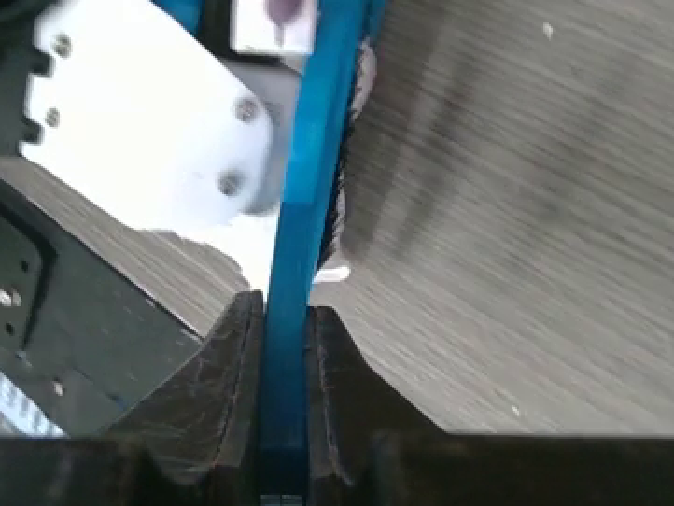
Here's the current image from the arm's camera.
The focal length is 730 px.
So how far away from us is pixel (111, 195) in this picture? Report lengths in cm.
19.0 centimeters

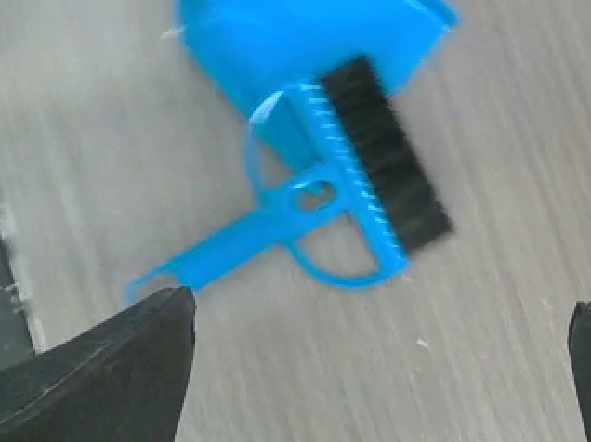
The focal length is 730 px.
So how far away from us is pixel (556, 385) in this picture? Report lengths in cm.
38.2 centimeters

